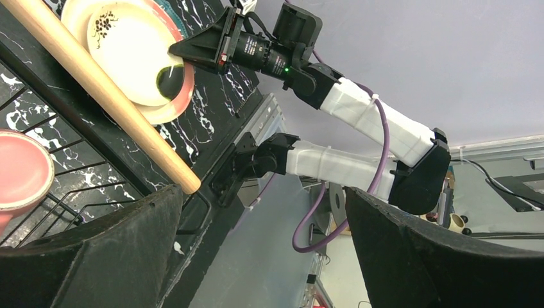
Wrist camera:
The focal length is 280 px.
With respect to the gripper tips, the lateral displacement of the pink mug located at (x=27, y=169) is 17.8 cm left.
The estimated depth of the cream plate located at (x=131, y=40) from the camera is 40.4 cm.
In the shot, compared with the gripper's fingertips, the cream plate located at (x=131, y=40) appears higher.
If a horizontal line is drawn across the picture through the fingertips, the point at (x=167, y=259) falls below it.
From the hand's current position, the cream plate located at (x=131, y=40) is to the left.
